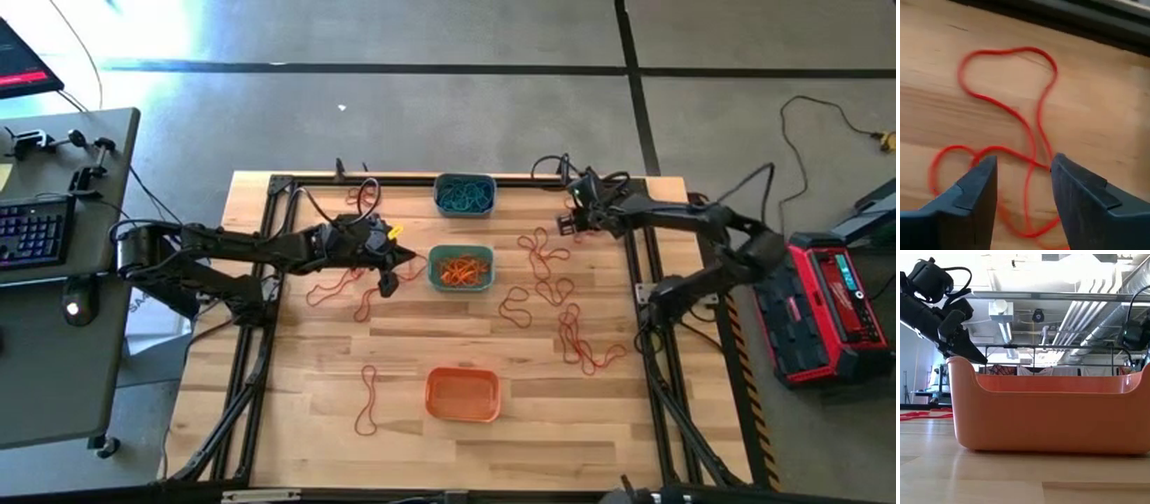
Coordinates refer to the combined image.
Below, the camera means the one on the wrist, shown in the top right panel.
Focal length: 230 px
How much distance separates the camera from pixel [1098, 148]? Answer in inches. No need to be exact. 6 inches from the camera.
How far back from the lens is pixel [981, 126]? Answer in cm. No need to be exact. The depth is 14 centimeters.
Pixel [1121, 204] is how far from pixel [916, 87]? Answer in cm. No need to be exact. Best guess: 12 centimeters.
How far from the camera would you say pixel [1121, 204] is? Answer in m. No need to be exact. It's about 0.06 meters away.
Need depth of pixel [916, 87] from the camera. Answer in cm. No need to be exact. I'd say 13 centimeters.
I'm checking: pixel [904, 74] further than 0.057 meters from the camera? Yes
